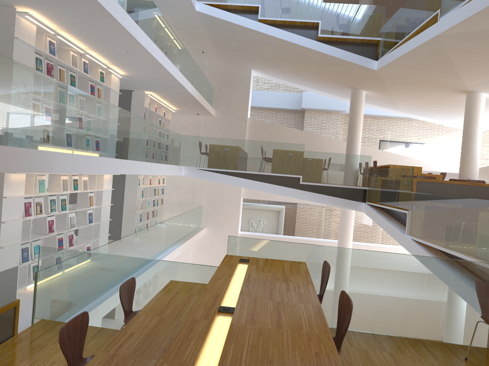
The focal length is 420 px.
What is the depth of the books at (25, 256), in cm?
607.8
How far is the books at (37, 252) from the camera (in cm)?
638.5
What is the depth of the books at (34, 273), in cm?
640.2
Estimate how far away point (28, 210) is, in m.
6.035
